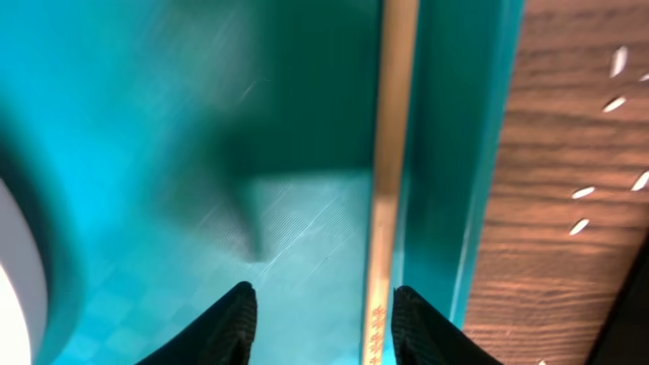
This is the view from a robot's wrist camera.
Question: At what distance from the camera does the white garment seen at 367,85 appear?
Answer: Not in view

Question: How far is it from the spot at pixel 430,299 over to the spot at pixel 191,17?
Answer: 0.103 m

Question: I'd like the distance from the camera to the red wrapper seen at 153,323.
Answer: Not in the image

Question: What depth does the camera see the spot at pixel 75,139 at?
Answer: 0.086 m

